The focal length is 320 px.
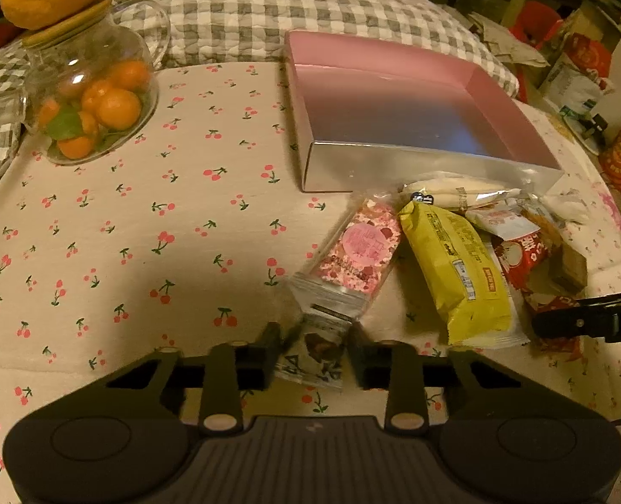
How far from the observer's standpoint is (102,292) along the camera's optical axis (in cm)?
17.2

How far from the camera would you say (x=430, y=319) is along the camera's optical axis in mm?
190

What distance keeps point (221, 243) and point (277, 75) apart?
0.213 metres

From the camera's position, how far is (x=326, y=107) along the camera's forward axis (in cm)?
28.0

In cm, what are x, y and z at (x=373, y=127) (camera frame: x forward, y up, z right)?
(27.4, 11.6, 5.8)

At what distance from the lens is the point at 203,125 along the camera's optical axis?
252 millimetres

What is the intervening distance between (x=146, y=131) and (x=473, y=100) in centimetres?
38.8

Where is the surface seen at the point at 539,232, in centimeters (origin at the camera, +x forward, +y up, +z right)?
(20.8, 1.6, 18.5)

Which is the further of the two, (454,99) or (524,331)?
(454,99)

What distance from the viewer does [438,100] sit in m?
0.324

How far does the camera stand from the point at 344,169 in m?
0.206

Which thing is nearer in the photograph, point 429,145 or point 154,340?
point 154,340

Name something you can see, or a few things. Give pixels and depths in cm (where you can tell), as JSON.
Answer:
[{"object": "small clear chocolate packet", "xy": [315, 349]}, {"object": "cherry-print desk", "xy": [144, 238], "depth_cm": 19.4}]

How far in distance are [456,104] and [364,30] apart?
0.145 m

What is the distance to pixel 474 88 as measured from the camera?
339 millimetres

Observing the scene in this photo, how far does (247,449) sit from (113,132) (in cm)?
27.4

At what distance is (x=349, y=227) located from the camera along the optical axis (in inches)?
7.38

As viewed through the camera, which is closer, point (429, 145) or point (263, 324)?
point (263, 324)
